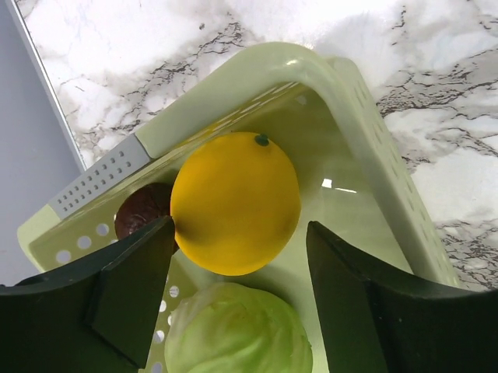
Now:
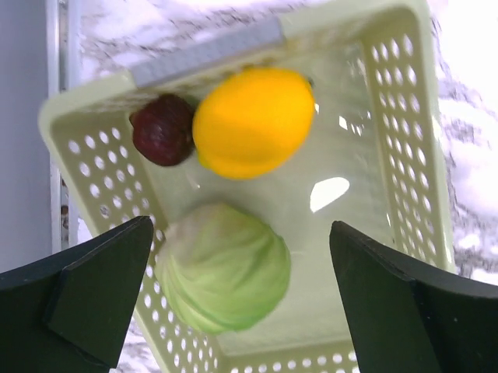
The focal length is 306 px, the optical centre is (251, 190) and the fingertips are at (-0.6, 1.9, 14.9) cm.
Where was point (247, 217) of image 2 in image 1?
[251, 306]
